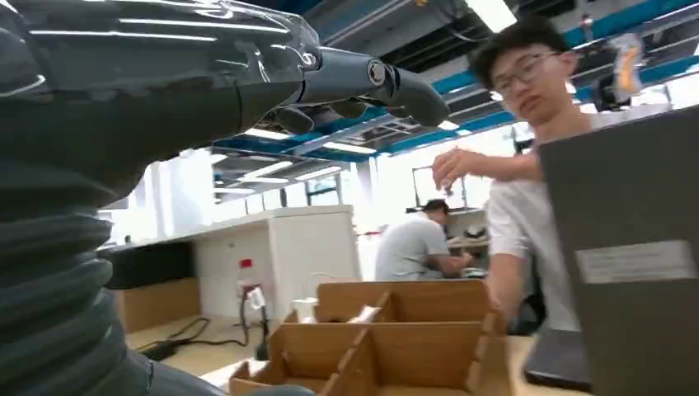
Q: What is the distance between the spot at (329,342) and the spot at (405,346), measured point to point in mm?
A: ~73mm
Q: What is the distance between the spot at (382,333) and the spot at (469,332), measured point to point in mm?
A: ~70mm
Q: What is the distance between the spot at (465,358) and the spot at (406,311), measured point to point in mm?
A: ~82mm
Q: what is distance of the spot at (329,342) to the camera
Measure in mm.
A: Roughly 321mm from the viewpoint.
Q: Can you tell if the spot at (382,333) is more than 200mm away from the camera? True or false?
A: true
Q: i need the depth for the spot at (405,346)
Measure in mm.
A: Somewhere near 290mm.
